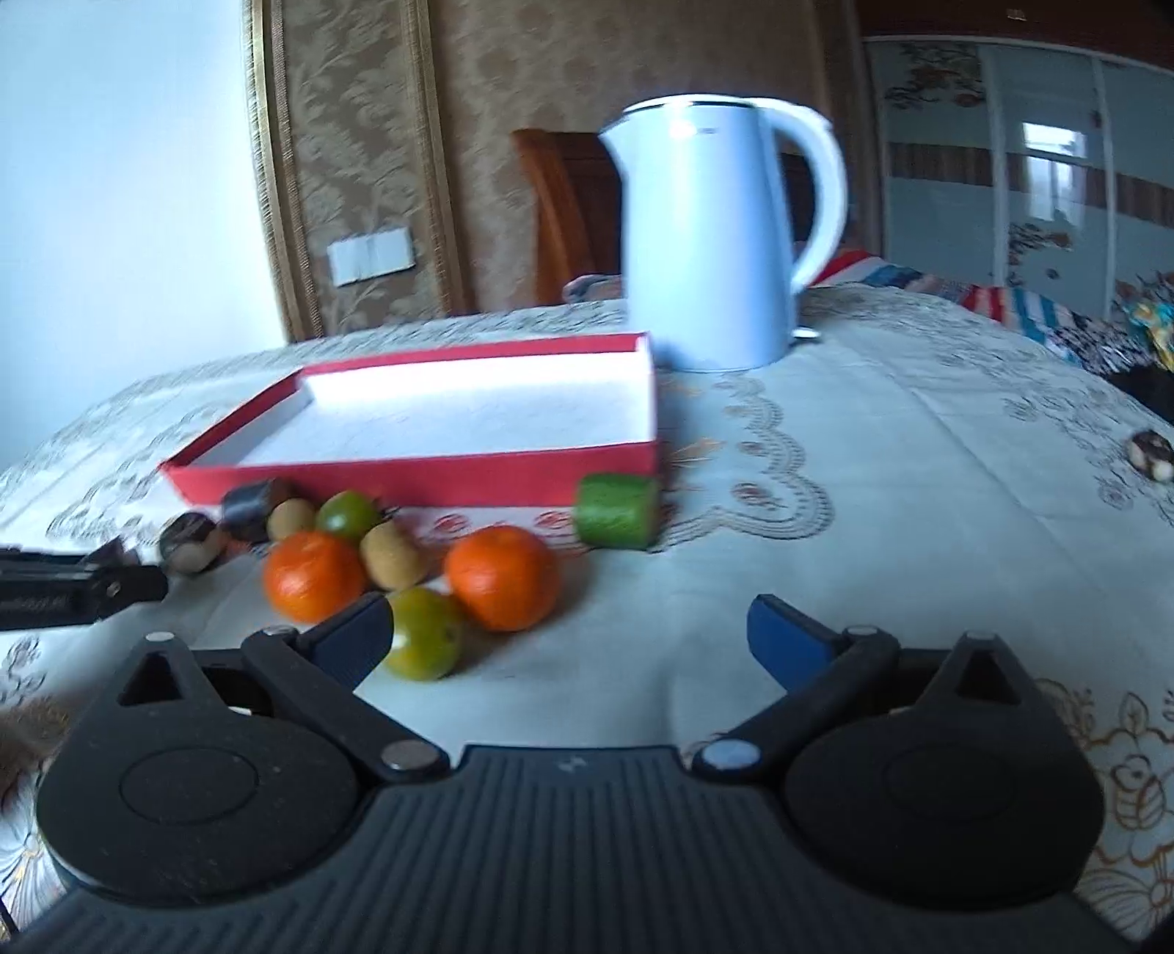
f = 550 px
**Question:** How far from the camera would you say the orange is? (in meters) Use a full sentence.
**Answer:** Judging by eye, the orange is 0.19 m from the camera.

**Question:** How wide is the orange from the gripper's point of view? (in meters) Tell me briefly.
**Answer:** The orange measures 0.04 m across.

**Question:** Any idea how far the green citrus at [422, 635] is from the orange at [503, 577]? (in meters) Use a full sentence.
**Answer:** The actual distance between the green citrus and the orange is close to 0.04 m.

